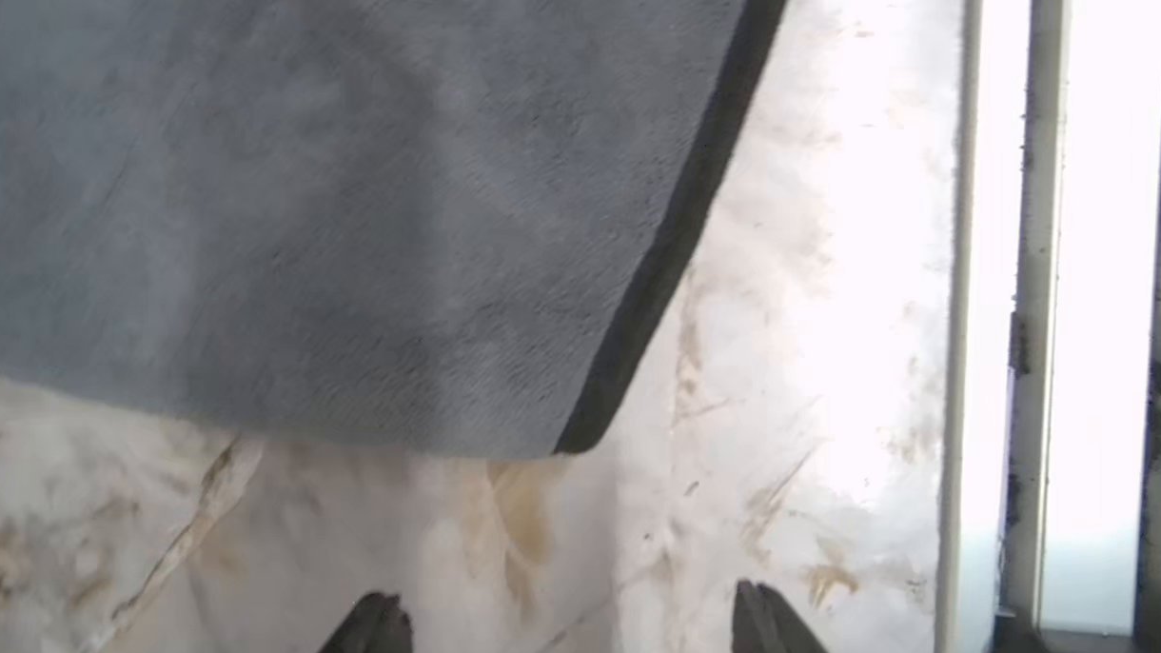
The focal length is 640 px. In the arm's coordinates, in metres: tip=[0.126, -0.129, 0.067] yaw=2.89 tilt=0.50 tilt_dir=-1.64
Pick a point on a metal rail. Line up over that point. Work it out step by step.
Metal rail: at (1105, 158)
Spot straight below the gripper: (599, 486)
Gap right in the picture: about 0.113 m
Gap up in the picture: about 0.070 m
Picture right, in the arm's axes = (cos(yaw), sin(yaw)) = (cos(2.89), sin(2.89)) = (-0.969, 0.249)
Picture up, in the arm's axes = (-sin(yaw), cos(yaw)) = (-0.249, -0.969)
Move = gap right * picture right + gap up * picture up = 0.113 * (-0.969, 0.249) + 0.070 * (-0.249, -0.969) = (-0.127, -0.040) m
Target = tip + move = (0.126, -0.129) + (-0.127, -0.040) = (-0.001, -0.169) m
Length of the move = sqrt((-0.127)^2 + (-0.040)^2) = 0.133 m
Lined up already (within 0.02 m)? 0.133 >= 0.02, so no
